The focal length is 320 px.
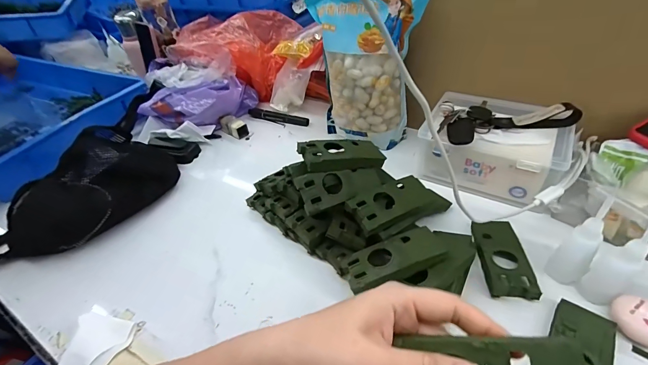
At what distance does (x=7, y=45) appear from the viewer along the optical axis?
2.855 feet

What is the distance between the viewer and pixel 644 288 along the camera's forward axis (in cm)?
35.0

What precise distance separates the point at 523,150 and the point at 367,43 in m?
0.262

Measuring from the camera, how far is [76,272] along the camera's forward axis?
1.438ft

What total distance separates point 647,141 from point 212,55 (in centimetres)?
70.9

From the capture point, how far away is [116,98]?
2.187ft

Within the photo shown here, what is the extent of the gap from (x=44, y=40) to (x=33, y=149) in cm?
59.8

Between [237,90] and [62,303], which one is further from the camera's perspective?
[237,90]

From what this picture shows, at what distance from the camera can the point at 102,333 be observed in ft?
1.145

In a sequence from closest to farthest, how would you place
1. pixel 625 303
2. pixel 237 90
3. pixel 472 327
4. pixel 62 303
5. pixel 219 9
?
pixel 472 327, pixel 625 303, pixel 62 303, pixel 237 90, pixel 219 9

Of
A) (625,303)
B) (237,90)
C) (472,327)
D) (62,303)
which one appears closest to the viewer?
(472,327)

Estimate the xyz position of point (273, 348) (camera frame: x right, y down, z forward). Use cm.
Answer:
(-3.2, 10.5, 20.5)

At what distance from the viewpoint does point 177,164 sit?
1.883 feet

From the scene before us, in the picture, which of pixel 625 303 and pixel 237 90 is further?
pixel 237 90

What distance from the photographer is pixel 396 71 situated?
0.494 metres

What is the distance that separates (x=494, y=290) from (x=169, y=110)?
0.608m

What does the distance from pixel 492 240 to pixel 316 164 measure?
22.8 centimetres

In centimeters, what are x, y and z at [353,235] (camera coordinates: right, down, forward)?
(3.4, 6.1, 37.4)

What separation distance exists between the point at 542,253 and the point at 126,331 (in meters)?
0.487

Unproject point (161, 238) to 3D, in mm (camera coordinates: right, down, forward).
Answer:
(-242, 83, 483)

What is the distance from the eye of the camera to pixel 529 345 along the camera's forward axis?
0.581 ft

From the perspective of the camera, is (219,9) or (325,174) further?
(219,9)

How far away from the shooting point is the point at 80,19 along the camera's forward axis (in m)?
1.043
